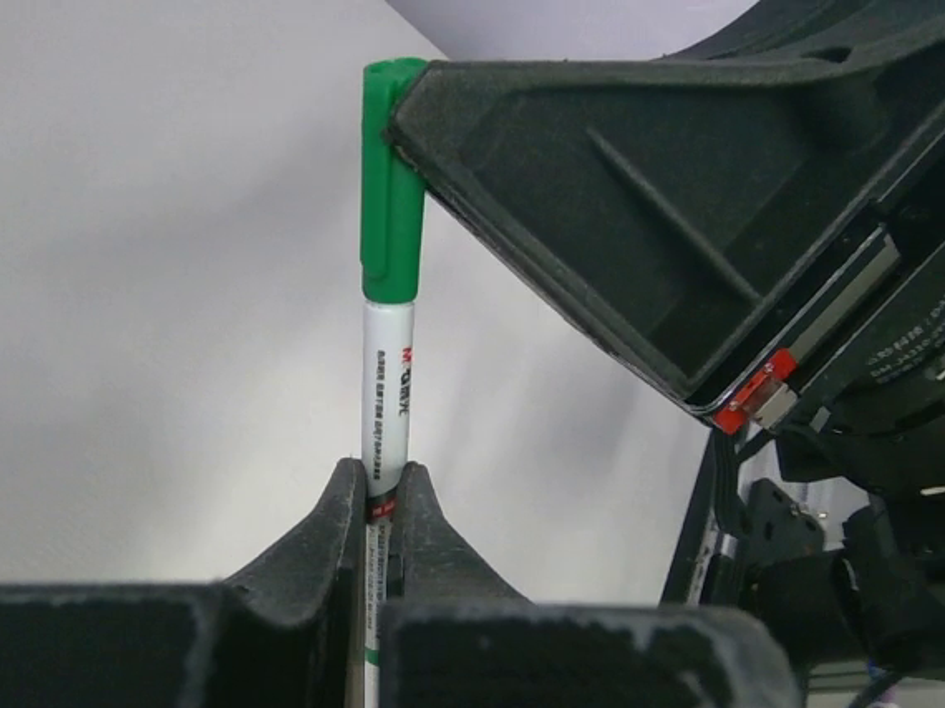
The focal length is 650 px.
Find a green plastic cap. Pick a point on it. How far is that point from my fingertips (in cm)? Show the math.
Where the fingertips would meet: pixel (421, 484), depth ≈ 14.9 cm
Green plastic cap: pixel (393, 189), depth ≈ 11.1 cm
Ahead = object depth - fingertip depth = 11.1 - 14.9 = -3.8 cm
Right of the fingertips ≈ -0.5 cm
Down from the fingertips ≈ -5.5 cm
Total distance = √(ahead² + right² + down²) = √((-3.8)² + (-0.5)² + (-5.5)²) = 6.7 cm
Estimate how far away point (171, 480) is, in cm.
29.0
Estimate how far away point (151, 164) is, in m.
0.356
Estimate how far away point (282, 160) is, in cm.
40.2
